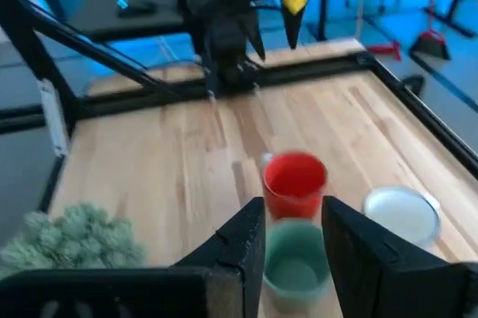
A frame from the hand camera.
- Please say whether the green mug seen at [296, 269] lies to the right of the robot's hand.
= yes
- From the camera, how far is the green mug seen at [296, 269], in inches? Leave out the unit.
= 15.5
- how far is the green mug seen at [296, 269] off the gripper line vertically in the hand cam
Use inches. Leave out the unit. Count down as positive.
= +8.9
- Quick one: fingertip distance to the red mug seen at [295, 172], in inches? Leave out the unit.
= 12.0
